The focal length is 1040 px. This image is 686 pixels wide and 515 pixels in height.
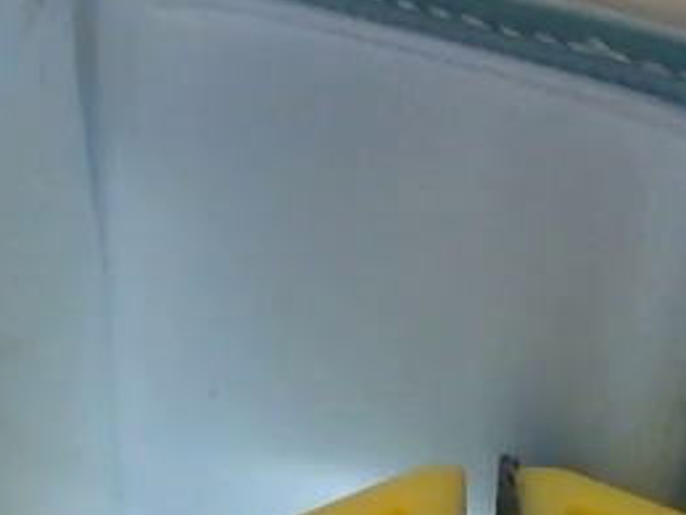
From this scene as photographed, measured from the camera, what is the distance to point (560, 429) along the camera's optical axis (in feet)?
0.303

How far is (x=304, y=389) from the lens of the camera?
104 millimetres

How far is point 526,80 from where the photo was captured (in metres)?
0.082

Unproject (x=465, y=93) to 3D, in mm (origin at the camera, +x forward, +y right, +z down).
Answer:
(85, 10, -14)

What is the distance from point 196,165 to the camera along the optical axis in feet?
0.328

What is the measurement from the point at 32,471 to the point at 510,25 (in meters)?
0.069

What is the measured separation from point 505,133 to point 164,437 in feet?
0.175

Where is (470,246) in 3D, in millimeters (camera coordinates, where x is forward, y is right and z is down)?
(90, 11, -1)

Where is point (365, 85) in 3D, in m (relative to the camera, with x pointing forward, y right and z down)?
(0.089, 0.002, -0.015)

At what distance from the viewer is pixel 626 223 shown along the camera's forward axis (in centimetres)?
8.2

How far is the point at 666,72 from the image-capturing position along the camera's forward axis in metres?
0.079

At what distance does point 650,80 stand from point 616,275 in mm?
16

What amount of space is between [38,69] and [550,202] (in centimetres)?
5.0

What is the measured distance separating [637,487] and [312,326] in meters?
0.033

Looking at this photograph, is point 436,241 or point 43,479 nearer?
point 436,241

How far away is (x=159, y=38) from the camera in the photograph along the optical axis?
97 mm

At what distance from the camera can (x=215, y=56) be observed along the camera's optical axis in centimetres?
9.5

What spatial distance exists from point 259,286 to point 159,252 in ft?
0.037

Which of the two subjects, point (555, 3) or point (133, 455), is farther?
point (133, 455)

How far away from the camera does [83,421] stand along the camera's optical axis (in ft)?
0.380

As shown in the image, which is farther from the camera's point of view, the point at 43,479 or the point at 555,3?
the point at 43,479
